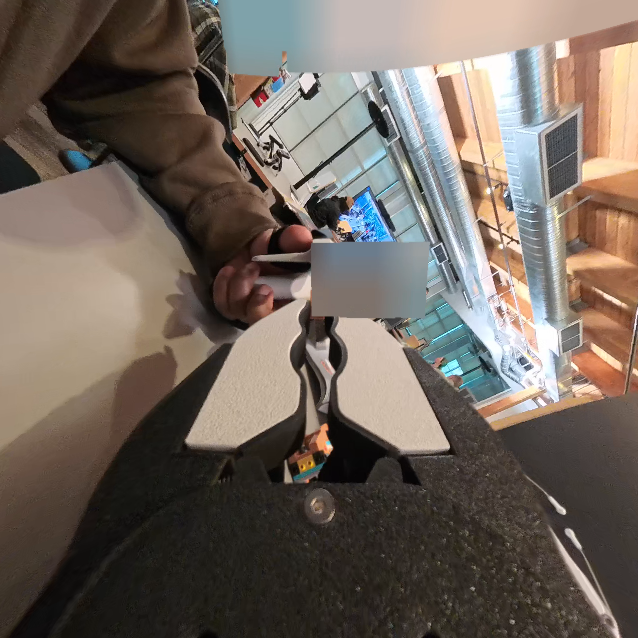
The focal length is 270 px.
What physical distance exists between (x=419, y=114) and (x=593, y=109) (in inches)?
86.72

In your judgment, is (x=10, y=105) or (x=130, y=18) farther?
(x=130, y=18)

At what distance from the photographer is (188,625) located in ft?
0.12

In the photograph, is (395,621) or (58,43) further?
(58,43)

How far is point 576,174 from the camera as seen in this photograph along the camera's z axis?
2337 millimetres

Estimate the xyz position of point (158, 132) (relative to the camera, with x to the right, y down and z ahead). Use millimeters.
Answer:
(-155, -179, 257)

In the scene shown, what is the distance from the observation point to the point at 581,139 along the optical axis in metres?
2.17

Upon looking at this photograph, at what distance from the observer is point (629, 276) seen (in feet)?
9.87

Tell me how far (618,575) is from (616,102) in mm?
3648

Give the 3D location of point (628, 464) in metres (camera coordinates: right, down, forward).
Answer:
(0.493, 0.232, 0.426)

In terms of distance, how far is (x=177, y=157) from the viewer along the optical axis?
0.879 feet

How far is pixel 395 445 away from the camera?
6.5cm

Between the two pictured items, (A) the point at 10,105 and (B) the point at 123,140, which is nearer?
(A) the point at 10,105

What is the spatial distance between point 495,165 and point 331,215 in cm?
238.2

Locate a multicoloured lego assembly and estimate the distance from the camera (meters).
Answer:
(310, 454), 0.226 meters

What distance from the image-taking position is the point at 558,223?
2733mm

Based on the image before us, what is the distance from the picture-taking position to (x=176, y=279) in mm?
240

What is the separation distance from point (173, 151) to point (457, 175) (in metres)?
5.27
